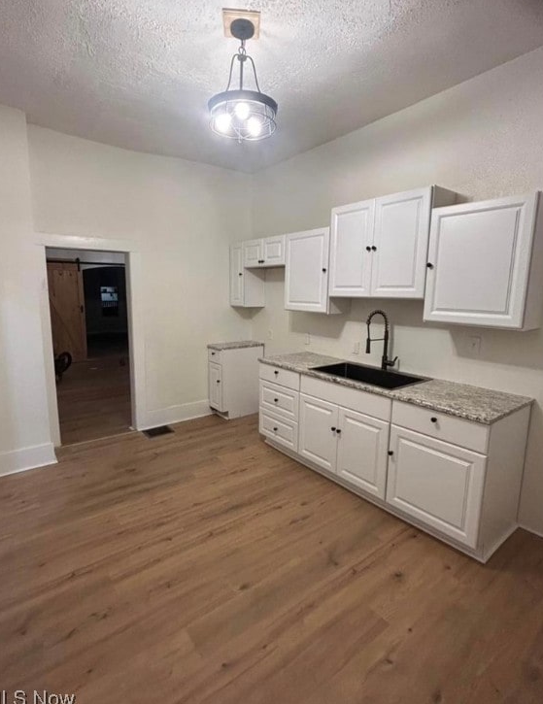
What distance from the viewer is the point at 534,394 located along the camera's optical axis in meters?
2.28

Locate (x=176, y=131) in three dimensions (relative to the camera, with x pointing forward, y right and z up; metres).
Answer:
(3.19, -0.85, 1.98)

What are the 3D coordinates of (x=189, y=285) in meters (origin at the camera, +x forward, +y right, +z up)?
(4.20, -0.96, 0.77)

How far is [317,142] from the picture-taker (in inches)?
137

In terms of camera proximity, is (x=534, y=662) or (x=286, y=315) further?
(x=286, y=315)

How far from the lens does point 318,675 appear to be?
4.84 feet

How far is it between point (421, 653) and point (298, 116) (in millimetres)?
3535

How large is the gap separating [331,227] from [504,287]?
1.43 m

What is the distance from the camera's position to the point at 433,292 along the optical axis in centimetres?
242

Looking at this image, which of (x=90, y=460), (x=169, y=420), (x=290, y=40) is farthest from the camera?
(x=169, y=420)

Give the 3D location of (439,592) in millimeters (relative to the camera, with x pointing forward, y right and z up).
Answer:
(1882, 863, -1239)

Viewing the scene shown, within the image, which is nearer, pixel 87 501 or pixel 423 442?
pixel 423 442

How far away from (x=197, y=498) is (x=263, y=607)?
105 cm

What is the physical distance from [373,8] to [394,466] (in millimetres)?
2586

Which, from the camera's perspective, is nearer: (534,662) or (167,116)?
(534,662)

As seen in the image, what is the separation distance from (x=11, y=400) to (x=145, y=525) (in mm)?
1662

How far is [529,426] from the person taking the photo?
2314mm

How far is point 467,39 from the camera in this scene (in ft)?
6.71

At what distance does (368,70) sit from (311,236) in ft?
4.15

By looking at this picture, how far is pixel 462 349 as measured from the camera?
2589 millimetres

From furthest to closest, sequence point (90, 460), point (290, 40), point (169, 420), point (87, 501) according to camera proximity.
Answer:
1. point (169, 420)
2. point (90, 460)
3. point (87, 501)
4. point (290, 40)

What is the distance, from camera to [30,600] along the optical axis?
179cm

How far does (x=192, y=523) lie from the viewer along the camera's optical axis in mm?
2391
